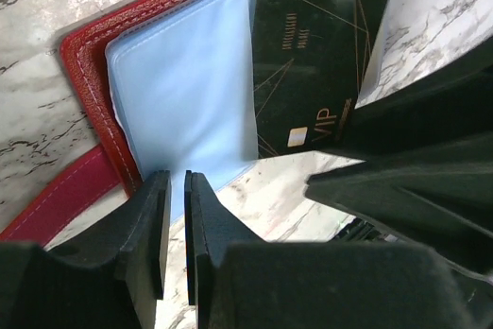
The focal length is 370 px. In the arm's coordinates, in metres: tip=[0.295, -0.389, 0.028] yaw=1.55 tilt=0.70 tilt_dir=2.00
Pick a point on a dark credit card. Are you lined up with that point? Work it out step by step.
Dark credit card: pixel (315, 28)
Spot straight below the gripper: (170, 174)
Gap right in the image ~ 0.059 m
Gap up in the image ~ 0.053 m
Image right, in the arm's axes = (cos(yaw), sin(yaw)) = (cos(1.55), sin(1.55)) = (0.021, 1.000)
Image up, in the arm's axes = (-sin(yaw), cos(yaw)) = (-1.000, 0.021)
Move = gap right * image right + gap up * image up = 0.059 * (0.021, 1.000) + 0.053 * (-1.000, 0.021) = (-0.052, 0.060) m
Target = tip + move = (0.295, -0.389) + (-0.052, 0.060) = (0.243, -0.329) m
Distance to move = sqrt((-0.052)**2 + 0.060**2) = 0.079 m
Lined up (within 0.02 m)? 0.079 >= 0.02, so no
